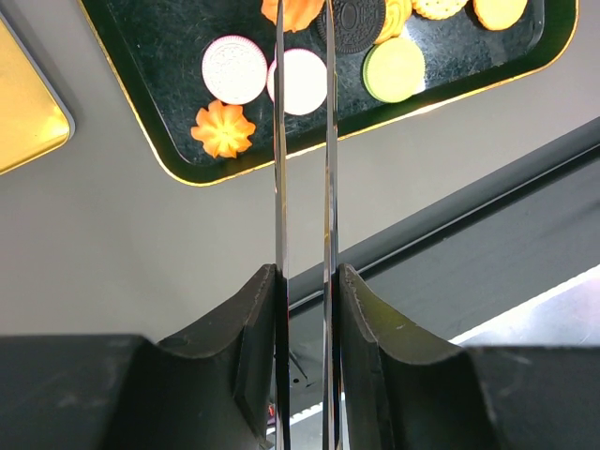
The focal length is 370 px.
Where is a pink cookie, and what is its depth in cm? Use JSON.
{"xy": [234, 68], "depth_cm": 25.2}
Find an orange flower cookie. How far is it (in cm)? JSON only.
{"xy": [223, 129], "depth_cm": 26.8}
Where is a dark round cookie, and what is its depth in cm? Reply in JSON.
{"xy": [354, 23], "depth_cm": 24.2}
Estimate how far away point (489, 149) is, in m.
0.315
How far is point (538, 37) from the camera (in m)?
0.276
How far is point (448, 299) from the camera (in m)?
0.369
